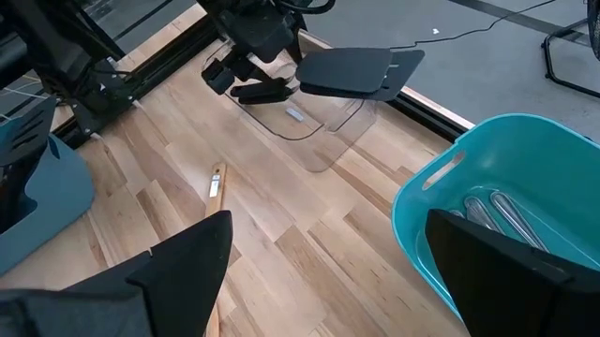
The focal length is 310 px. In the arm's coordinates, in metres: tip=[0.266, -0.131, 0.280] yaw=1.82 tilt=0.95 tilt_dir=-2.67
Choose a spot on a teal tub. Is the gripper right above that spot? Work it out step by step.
Teal tub: at (519, 155)
Where the gripper would land: (391, 312)
Offset right in the image ~ 0.161 m
Offset up in the image ~ 0.142 m
Image right, in the arm's axes = (cos(yaw), sin(yaw)) = (cos(1.82), sin(1.82)) = (-0.247, 0.969)
Image up, in the arm's axes = (-sin(yaw), cos(yaw)) = (-0.969, -0.247)
Move = offset right * image right + offset up * image up = 0.161 * (-0.247, 0.969) + 0.142 * (-0.969, -0.247) = (-0.177, 0.121) m
Goal = tip + move = (0.266, -0.131) + (-0.177, 0.121) = (0.089, -0.010) m
Distance to move = sqrt((-0.177)**2 + 0.121**2) = 0.214 m
Lined up (within 0.02 m)? 0.214 >= 0.02, so no
